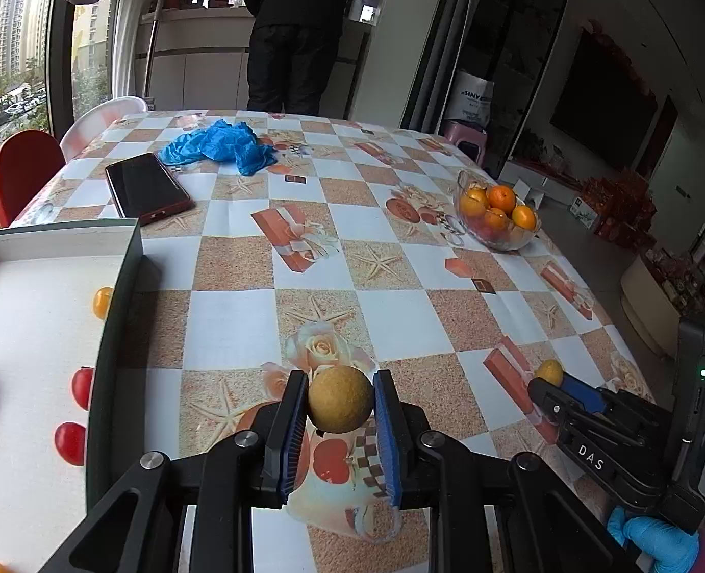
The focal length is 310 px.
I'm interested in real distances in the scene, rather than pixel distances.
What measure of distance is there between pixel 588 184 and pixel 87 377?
3547 millimetres

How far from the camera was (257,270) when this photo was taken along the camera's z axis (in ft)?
0.784

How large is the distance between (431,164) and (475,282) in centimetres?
32.5

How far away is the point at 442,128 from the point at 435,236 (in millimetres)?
1563

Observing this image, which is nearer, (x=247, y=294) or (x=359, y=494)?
(x=359, y=494)

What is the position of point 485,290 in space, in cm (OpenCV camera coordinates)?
(13.4, 0.3, 29.7)

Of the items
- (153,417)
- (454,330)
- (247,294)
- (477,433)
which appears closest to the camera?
(153,417)

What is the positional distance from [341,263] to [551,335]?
0.225 m

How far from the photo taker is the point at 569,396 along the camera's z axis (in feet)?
0.580

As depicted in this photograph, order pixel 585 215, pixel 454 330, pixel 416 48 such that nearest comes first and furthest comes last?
pixel 454 330 → pixel 416 48 → pixel 585 215

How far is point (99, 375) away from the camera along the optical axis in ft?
0.385

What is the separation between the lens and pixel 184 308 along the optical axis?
7.70 inches

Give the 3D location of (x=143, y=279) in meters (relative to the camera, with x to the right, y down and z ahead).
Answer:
(-0.160, -0.007, 0.204)

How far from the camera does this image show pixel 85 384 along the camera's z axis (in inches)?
4.63

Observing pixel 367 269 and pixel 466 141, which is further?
pixel 466 141

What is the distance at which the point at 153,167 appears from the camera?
308 mm

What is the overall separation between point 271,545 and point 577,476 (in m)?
0.223

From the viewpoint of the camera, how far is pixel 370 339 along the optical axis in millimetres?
218

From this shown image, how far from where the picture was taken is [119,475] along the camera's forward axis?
0.351 ft

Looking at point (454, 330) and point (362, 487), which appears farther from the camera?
point (454, 330)

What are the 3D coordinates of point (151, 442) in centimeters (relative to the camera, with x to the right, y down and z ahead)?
(-10.7, 8.3, 12.8)

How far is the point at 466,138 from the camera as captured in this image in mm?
1607

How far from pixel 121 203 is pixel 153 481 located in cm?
30.2
